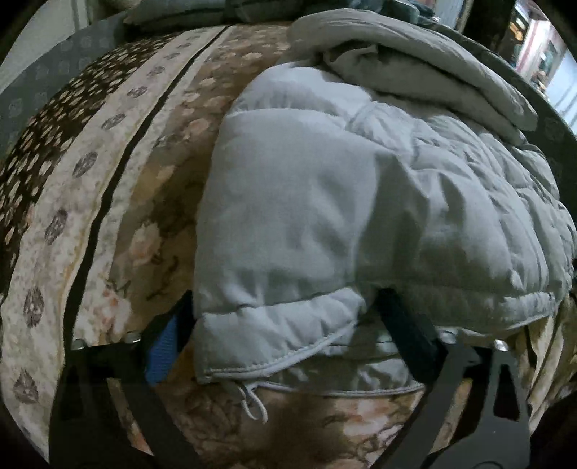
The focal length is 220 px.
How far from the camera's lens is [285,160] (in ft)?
0.349

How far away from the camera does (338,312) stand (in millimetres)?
98

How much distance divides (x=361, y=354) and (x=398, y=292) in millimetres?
40

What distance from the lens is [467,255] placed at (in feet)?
0.306

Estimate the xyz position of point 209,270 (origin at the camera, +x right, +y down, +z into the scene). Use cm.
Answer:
(-3.6, 1.7, 9.5)

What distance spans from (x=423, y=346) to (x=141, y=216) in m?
0.207

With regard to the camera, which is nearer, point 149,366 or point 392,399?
point 149,366

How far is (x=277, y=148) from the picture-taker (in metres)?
0.108

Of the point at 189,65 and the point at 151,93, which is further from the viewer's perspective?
the point at 189,65

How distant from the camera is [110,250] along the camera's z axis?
141 mm

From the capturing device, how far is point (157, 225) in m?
0.156

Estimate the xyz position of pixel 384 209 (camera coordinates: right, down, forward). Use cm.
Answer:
(5.1, -1.2, 11.1)

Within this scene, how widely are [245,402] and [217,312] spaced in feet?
0.194

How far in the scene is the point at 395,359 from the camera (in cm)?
10.5

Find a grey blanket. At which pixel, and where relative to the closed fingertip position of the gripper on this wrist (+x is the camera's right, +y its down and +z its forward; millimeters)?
[414, 65], offset (152, -235, 49)

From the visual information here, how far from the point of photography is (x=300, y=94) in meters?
0.142

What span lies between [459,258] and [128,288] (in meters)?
0.215

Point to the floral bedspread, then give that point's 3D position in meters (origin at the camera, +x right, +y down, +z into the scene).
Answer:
[108, 224], at (-0.164, -0.006, 0.153)

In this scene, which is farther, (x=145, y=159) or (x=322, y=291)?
(x=145, y=159)
